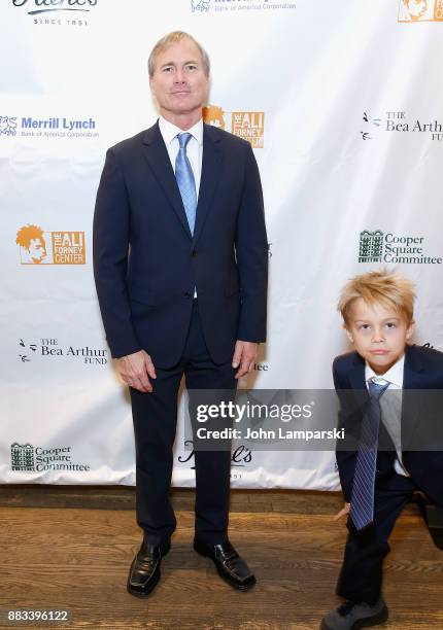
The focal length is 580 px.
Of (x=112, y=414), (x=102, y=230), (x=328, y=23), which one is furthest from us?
(x=112, y=414)

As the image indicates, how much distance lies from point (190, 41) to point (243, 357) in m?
0.97

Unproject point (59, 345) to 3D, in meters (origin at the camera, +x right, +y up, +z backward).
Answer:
(-0.67, -0.12, -2.40)

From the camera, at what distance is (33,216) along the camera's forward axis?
2.27m

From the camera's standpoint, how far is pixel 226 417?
6.60 ft

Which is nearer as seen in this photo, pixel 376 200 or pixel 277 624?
pixel 277 624

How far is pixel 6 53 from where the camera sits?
2129 millimetres

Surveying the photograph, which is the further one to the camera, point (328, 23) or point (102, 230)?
point (328, 23)

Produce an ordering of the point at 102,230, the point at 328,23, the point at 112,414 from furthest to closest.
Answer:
1. the point at 112,414
2. the point at 328,23
3. the point at 102,230

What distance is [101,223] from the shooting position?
1.73 meters

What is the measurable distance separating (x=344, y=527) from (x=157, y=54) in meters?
1.81

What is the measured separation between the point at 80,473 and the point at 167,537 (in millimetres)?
663

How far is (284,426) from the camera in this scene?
99.0 inches

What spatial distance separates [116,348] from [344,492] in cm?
81

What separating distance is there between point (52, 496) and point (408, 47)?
2.27 meters

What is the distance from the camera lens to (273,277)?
91.4 inches

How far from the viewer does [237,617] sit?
1803 mm

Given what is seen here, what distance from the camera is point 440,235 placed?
7.43ft

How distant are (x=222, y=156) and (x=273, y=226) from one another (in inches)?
21.6

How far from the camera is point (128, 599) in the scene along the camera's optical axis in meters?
1.87

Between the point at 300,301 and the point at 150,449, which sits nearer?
the point at 150,449

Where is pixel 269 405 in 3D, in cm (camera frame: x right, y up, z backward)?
(20, -38, -247)

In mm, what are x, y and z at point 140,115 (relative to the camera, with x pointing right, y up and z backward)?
(-302, 744, -2178)
